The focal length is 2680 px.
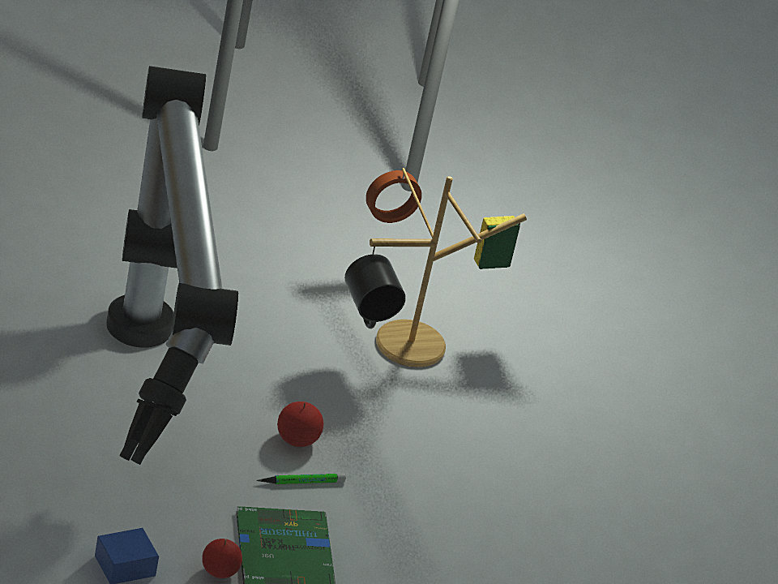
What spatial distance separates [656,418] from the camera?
459.6 centimetres

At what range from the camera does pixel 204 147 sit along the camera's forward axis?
16.425ft

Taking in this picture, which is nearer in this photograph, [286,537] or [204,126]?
[286,537]

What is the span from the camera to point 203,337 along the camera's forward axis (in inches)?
163.19

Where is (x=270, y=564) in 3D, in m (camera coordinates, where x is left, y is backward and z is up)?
(0.182, -4.108, -0.417)

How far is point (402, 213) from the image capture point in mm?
4671

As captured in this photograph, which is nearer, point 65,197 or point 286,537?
point 286,537

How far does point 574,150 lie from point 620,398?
770mm

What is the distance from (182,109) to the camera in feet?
14.15

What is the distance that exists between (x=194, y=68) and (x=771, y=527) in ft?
5.04

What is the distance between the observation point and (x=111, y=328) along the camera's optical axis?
4497 millimetres

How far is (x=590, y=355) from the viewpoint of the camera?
185.27 inches

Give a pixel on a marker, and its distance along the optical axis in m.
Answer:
[305, 478], 4.282 m

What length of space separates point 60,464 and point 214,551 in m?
0.33

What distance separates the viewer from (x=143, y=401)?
4170 millimetres

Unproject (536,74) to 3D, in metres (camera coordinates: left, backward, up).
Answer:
(-0.301, -5.444, 0.442)

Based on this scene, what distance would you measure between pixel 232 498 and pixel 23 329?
1.680 ft

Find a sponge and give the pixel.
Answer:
(496, 244)

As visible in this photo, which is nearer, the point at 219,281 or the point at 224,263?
the point at 219,281
